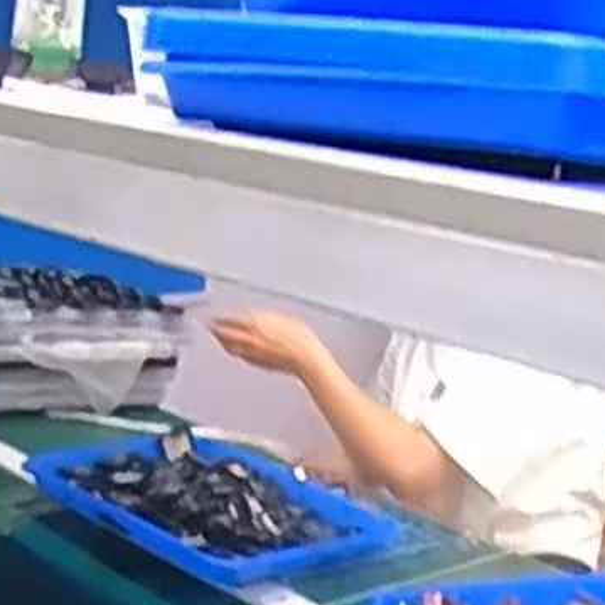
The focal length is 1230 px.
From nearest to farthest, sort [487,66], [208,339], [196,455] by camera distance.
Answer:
1. [487,66]
2. [196,455]
3. [208,339]

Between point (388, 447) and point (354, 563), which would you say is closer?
point (354, 563)

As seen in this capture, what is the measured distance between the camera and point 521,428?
135.8 centimetres

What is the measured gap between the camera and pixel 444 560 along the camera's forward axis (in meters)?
1.186

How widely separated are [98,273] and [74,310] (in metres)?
0.203

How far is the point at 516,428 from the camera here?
1360mm

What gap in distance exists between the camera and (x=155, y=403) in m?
1.535

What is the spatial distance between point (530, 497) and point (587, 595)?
0.296 meters

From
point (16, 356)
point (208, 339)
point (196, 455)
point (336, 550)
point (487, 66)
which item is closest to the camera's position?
point (487, 66)

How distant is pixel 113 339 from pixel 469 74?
3.479ft

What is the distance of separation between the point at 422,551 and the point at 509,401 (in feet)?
0.846

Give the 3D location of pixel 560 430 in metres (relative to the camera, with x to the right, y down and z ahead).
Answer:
(0.280, 0.140, 1.346)

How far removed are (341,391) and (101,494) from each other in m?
0.349

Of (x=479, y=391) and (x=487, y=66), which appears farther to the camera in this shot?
(x=479, y=391)

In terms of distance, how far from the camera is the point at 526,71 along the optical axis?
0.467m

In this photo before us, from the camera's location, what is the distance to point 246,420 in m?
1.638

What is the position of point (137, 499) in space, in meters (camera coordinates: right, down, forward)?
(-0.154, 0.184, 1.140)

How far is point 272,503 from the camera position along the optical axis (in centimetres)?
116.0

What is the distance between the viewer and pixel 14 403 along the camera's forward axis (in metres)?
1.420

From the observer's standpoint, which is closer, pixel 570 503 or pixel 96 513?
pixel 96 513

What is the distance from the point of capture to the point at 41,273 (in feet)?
5.289

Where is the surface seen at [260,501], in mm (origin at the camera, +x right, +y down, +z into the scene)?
(-40, 186, 1148)
